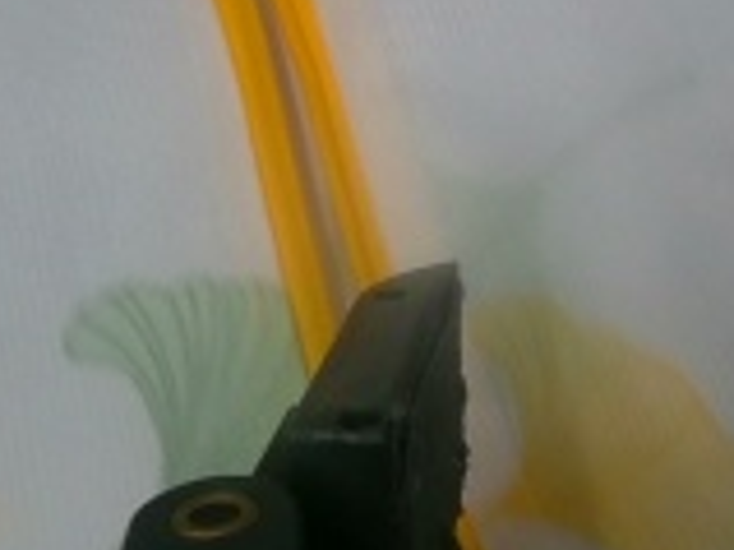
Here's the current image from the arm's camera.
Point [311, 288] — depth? 16.6 centimeters
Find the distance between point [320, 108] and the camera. 17.6 centimeters
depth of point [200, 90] 18.3 centimeters
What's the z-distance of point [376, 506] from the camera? 7.2 centimeters
